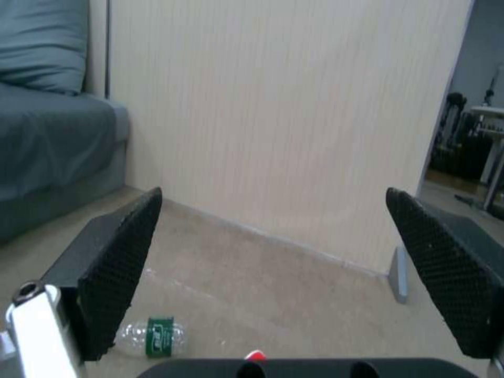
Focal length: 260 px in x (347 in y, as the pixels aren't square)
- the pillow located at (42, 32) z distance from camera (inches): 38.6
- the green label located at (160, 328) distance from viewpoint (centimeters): 54.6
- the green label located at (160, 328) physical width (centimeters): 5.1
